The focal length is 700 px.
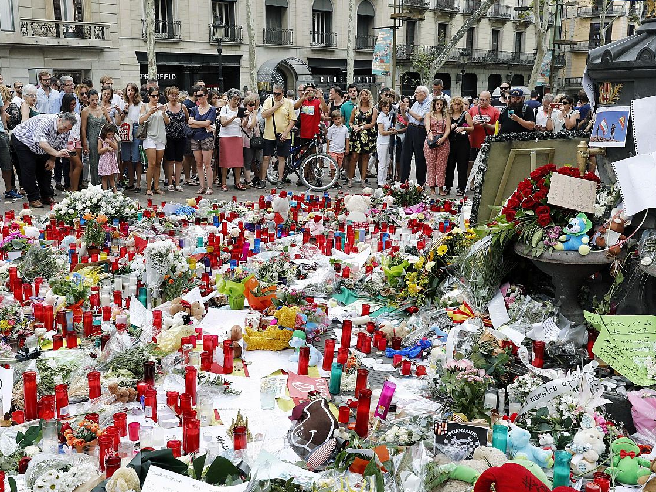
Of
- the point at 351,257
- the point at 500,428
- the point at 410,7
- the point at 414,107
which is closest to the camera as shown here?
the point at 500,428

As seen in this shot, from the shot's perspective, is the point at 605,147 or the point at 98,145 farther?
the point at 98,145

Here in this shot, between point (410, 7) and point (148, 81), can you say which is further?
point (410, 7)

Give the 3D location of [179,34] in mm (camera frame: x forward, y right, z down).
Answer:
(27540, -5917, -8440)

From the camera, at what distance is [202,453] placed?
312cm

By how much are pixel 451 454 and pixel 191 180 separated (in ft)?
31.1

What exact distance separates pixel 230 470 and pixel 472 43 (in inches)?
1583

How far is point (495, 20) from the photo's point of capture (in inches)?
1576

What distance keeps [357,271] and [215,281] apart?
1.24 meters

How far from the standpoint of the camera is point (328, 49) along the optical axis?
32145 mm

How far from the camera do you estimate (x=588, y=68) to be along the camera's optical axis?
4.57 metres

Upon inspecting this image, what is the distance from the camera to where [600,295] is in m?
4.46

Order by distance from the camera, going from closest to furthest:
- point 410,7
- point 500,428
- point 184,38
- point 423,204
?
point 500,428, point 423,204, point 184,38, point 410,7

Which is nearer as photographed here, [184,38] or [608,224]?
[608,224]

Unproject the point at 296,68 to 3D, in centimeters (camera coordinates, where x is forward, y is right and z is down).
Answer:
(3068, -138, -782)

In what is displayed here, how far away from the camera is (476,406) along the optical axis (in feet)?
11.4

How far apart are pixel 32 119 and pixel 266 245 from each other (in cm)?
410

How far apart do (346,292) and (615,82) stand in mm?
2411

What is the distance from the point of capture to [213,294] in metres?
5.25

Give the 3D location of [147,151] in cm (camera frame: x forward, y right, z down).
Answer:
(1018, -267, -140)

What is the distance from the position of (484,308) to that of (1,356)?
301 centimetres

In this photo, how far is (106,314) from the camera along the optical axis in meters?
4.63

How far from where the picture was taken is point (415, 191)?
29.7ft
